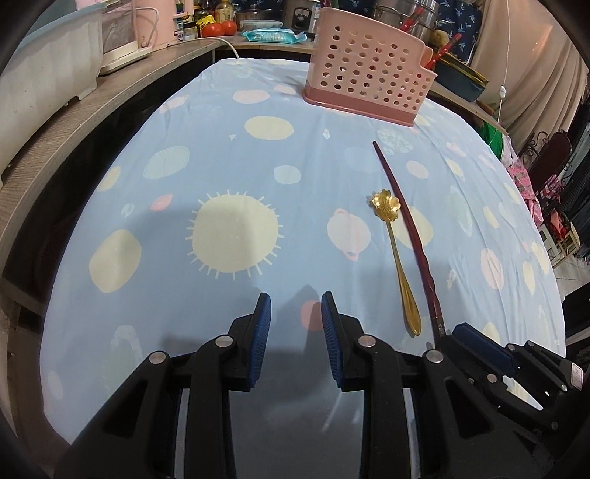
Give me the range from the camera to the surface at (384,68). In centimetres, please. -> 22.3
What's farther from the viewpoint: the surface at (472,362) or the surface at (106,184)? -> surface at (106,184)
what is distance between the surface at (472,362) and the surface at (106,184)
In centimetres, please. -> 32.7
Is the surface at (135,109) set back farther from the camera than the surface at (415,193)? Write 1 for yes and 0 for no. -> 1
